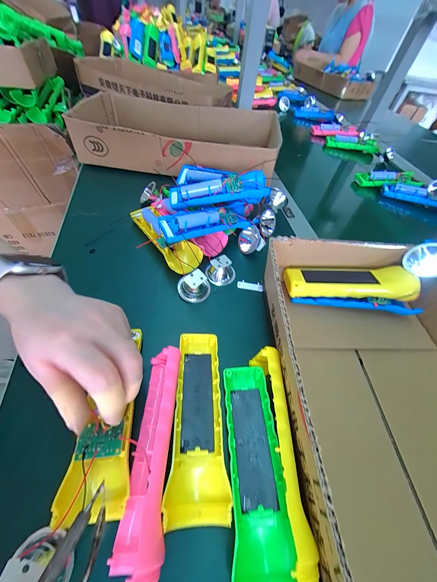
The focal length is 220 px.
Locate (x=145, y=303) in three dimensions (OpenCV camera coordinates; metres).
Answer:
(-0.107, 0.019, 0.328)

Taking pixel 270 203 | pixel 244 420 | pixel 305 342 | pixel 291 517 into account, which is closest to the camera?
pixel 291 517

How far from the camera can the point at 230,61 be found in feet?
3.302

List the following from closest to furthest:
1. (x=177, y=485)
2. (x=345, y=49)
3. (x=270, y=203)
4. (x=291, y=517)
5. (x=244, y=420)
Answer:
1. (x=291, y=517)
2. (x=177, y=485)
3. (x=244, y=420)
4. (x=270, y=203)
5. (x=345, y=49)

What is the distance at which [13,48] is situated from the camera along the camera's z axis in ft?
1.472

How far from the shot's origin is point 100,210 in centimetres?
39.6

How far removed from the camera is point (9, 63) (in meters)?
0.463

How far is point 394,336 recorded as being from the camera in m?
0.275

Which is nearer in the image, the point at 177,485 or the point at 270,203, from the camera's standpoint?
the point at 177,485

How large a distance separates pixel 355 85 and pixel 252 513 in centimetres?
138.1

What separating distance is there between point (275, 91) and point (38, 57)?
85.1 cm

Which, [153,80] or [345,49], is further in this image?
[345,49]

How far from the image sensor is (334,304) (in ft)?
0.934

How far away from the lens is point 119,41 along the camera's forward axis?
742mm

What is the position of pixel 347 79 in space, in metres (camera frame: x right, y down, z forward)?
(0.525, -0.866, 0.918)

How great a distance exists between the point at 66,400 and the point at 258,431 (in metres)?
0.163

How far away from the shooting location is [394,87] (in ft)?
2.225

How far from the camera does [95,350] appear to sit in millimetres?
162

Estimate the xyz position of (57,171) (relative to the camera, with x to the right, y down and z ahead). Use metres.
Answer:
(-0.450, -0.336, 0.629)

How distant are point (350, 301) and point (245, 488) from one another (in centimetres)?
22.5

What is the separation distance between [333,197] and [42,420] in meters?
1.045

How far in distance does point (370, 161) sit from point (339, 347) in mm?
697

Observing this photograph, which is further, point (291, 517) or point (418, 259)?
point (418, 259)
